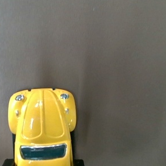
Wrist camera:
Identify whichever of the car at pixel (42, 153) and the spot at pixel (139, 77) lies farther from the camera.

The spot at pixel (139, 77).

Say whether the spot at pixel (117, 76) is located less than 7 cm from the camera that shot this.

No.

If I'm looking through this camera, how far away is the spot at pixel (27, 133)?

Around 13.4 cm.

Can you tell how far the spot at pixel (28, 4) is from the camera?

Around 15.8 cm.

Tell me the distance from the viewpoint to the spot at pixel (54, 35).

Around 16.3 cm.

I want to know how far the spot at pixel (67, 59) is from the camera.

Around 16.6 cm.

